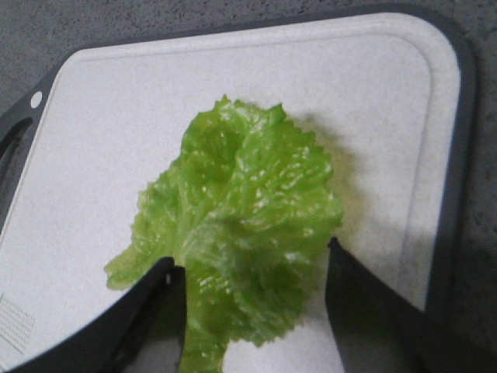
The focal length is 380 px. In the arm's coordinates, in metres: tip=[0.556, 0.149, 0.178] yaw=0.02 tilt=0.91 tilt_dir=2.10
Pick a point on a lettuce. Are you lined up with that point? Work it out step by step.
Lettuce: pixel (244, 210)
Going straight down, the gripper lands at: (302, 292)
Error right in the picture ≈ -0.018 m
Error up in the picture ≈ 0.031 m
Picture right, in the arm's axes = (cos(yaw), sin(yaw)) = (cos(0.02), sin(0.02)) = (1.000, 0.020)
Picture up, in the arm's axes = (-sin(yaw), cos(yaw)) = (-0.020, 1.000)
Move = error right × picture right + error up × picture up = -0.018 × (1.000, 0.020) + 0.031 × (-0.020, 1.000) = (-0.019, 0.031) m
New position = tip + move = (0.556, 0.149) + (-0.019, 0.031) = (0.537, 0.180) m
Distance to move = √((-0.019)² + 0.031²) = 0.036 m
Lined up (within 0.02 m)? 0.036 ≥ 0.02, so no
